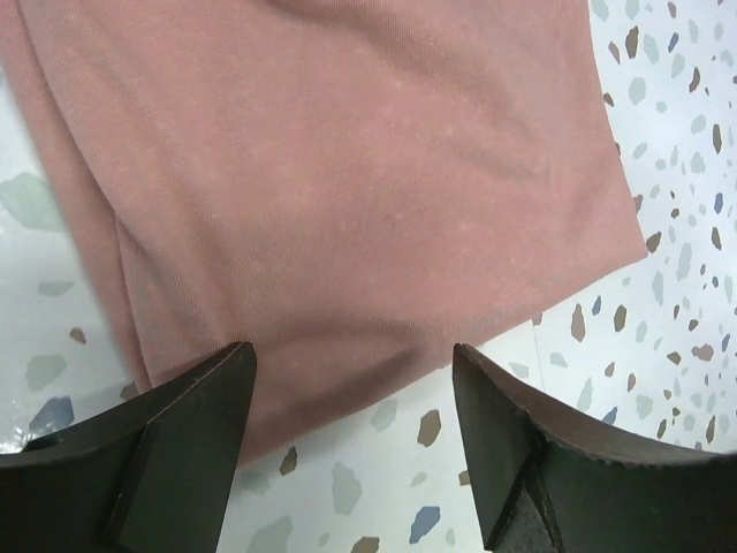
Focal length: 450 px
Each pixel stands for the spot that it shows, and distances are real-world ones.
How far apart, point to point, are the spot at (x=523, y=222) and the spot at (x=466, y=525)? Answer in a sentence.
The spot at (x=523, y=222) and the spot at (x=466, y=525) sit about 14.3cm from each other.
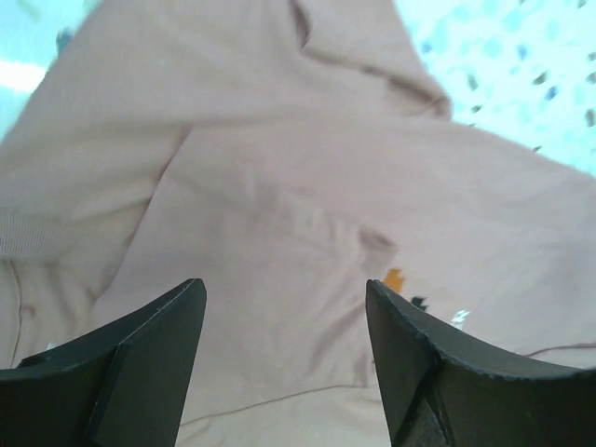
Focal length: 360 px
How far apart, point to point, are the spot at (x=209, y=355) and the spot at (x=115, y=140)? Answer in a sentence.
The spot at (x=209, y=355) and the spot at (x=115, y=140) sit about 14.0cm from each other.
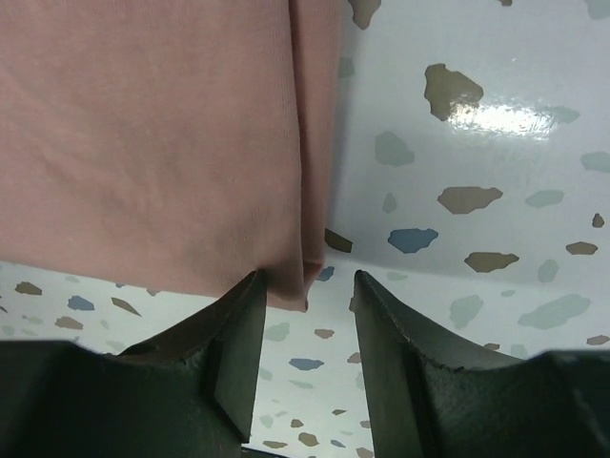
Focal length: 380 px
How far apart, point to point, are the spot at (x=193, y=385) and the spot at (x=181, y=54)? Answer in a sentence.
The spot at (x=193, y=385) and the spot at (x=181, y=54) sit about 9.8cm from each other.
